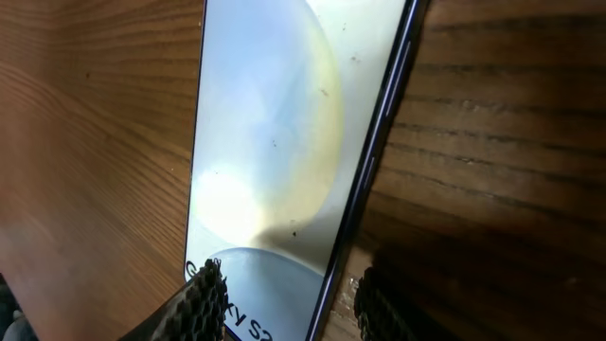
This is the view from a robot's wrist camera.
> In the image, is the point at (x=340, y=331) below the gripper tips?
yes
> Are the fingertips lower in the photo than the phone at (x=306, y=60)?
yes
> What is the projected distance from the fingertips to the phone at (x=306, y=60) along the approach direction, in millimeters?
24
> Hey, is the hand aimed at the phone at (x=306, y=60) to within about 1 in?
no
